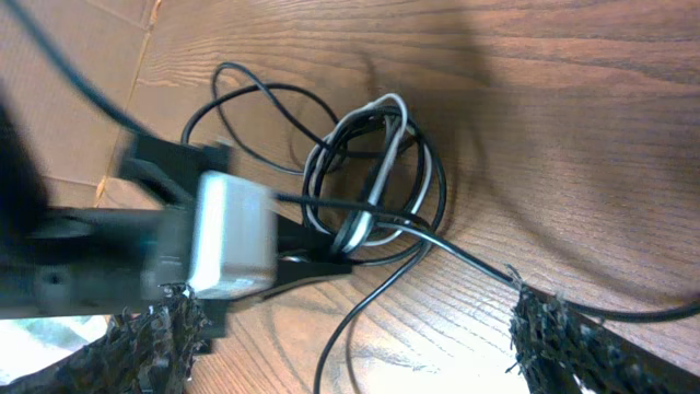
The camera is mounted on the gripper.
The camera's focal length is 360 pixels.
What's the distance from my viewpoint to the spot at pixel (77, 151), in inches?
31.0 inches, roughly.
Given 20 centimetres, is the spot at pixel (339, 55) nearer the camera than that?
No.
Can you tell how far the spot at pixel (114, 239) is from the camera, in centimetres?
Somewhere near 17.5 centimetres.
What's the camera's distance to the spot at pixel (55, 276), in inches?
It's 6.4 inches away.
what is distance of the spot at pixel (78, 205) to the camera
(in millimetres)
It's 810 millimetres away.
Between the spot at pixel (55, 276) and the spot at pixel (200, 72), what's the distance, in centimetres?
Looks like 47.7 centimetres.
